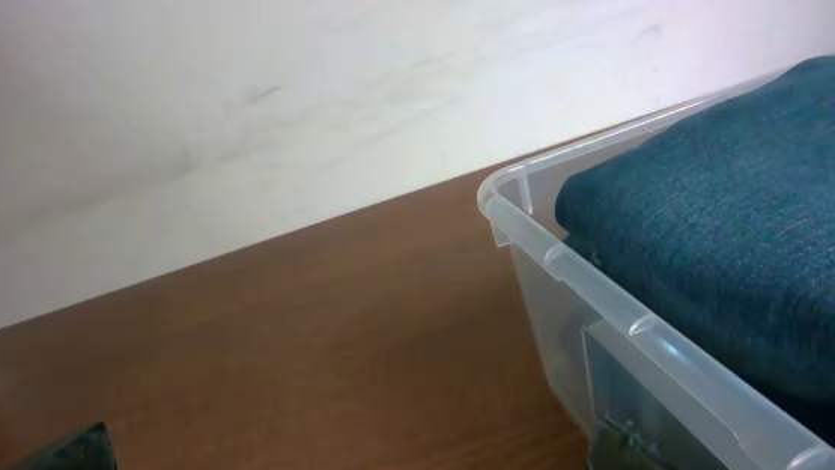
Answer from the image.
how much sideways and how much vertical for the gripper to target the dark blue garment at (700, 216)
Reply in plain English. In the plane perpendicular to the gripper's axis, the tool must move to align with the dark blue garment at (700, 216) by 11.9 centimeters right and 1.6 centimeters up.
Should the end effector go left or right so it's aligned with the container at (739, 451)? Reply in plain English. The container at (739, 451) lies to the gripper's right.
